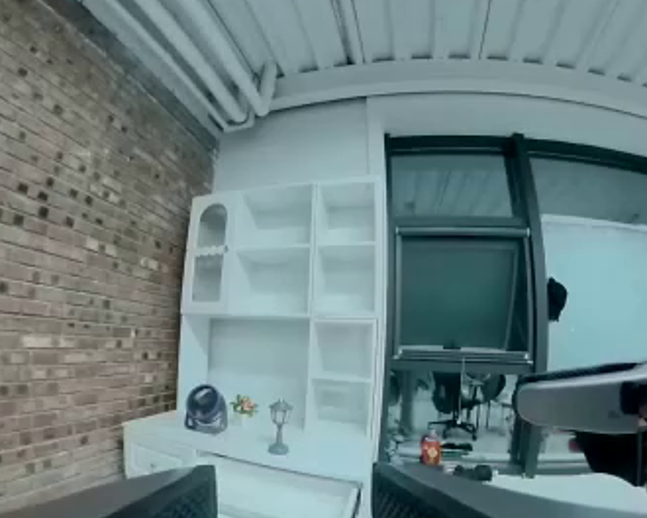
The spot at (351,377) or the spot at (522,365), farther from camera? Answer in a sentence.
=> Of the spot at (351,377) and the spot at (522,365), the one with the larger depth is the spot at (522,365).
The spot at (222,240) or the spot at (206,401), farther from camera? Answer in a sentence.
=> Of the spot at (222,240) and the spot at (206,401), the one with the larger depth is the spot at (222,240).
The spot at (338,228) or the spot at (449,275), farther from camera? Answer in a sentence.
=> Of the spot at (338,228) and the spot at (449,275), the one with the larger depth is the spot at (449,275).
